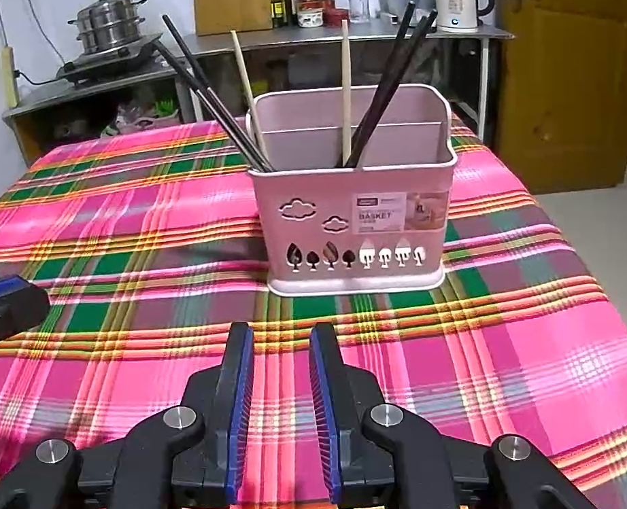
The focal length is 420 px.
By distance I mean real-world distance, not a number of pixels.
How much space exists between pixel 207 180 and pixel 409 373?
1.153ft

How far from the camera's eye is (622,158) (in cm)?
161.9

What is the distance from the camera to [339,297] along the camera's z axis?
1.099ft

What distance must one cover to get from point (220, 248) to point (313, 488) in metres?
0.248

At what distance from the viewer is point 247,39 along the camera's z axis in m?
1.315

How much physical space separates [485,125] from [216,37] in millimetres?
1105

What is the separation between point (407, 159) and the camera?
31.9cm

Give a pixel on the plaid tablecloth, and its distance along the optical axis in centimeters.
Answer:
(145, 252), 40.4 centimeters

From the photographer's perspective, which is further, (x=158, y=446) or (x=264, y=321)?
(x=264, y=321)

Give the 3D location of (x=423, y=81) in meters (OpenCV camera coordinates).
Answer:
(0.465, -0.704, 1.588)

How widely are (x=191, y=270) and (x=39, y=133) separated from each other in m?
1.476

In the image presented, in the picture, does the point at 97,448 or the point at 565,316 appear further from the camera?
the point at 565,316

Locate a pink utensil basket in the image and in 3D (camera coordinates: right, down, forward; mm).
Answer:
[349,211], at (26, -30, 297)

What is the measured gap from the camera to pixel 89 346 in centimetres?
30.7

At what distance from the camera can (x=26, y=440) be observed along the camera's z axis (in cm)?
23.2

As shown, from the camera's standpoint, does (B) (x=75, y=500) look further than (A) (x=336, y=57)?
No

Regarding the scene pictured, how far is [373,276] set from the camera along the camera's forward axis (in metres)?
0.335

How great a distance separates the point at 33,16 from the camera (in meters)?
1.249

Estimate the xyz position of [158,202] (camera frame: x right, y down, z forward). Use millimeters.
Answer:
(-186, -62, 479)
